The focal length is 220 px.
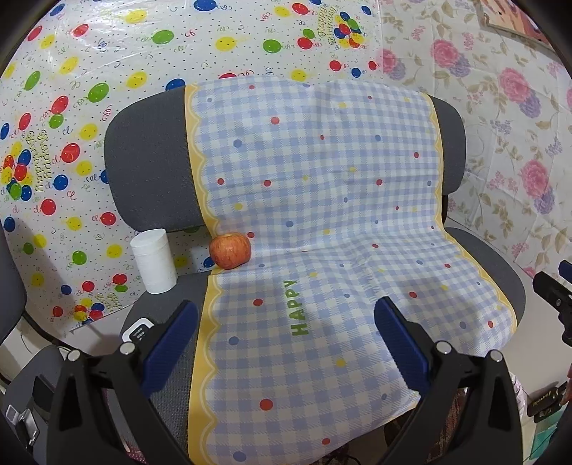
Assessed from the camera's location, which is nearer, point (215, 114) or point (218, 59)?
point (215, 114)

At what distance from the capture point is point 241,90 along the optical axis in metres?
0.326

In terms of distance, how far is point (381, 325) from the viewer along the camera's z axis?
97 millimetres

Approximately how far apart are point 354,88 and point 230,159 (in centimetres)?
30.1

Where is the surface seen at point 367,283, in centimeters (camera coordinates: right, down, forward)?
(14.1, 7.2, 35.8)

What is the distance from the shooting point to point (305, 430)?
17.8 cm

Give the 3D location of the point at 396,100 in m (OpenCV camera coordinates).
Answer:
(0.254, -0.324, 0.384)

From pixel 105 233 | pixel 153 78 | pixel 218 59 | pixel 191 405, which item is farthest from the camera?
pixel 105 233

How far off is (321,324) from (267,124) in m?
0.338

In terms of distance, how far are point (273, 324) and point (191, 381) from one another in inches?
5.70

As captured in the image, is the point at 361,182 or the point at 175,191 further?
the point at 361,182

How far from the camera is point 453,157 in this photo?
43.3 cm

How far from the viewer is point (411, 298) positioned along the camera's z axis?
311 mm

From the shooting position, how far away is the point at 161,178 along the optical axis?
1.120 feet

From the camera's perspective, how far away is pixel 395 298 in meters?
0.310

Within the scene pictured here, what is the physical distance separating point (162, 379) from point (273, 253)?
408 mm

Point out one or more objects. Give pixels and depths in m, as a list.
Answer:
- red apple [230,250]: 0.397 m
- white paper cup [154,261]: 0.335 m
- blue checked cloth [322,221]: 0.460 m

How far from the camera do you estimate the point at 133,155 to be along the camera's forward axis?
313 mm
